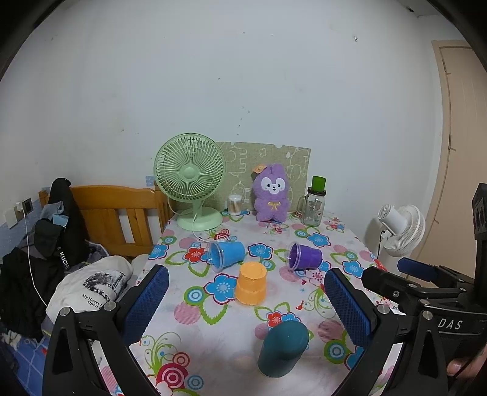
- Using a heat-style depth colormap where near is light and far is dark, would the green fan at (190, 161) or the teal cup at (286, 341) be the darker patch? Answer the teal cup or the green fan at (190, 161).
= the green fan
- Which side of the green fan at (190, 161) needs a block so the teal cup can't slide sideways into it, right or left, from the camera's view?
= right
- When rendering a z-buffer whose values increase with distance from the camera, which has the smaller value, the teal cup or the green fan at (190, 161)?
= the teal cup
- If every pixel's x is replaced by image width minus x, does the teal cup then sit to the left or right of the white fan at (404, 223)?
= right
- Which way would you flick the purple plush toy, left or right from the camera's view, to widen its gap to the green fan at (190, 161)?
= right
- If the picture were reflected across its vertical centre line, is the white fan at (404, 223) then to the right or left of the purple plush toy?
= left
